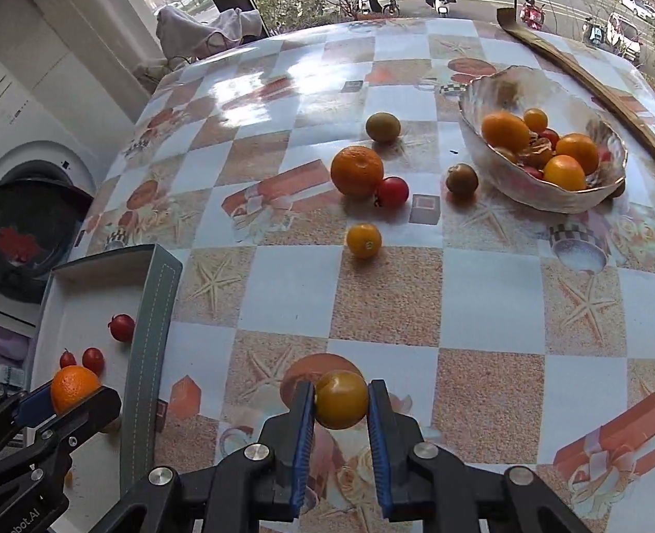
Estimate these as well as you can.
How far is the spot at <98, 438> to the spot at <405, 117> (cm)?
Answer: 38.9 cm
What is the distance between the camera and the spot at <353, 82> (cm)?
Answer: 29.7 cm
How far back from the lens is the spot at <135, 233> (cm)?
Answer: 29.0 cm
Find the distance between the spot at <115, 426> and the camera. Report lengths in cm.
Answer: 18.9 cm
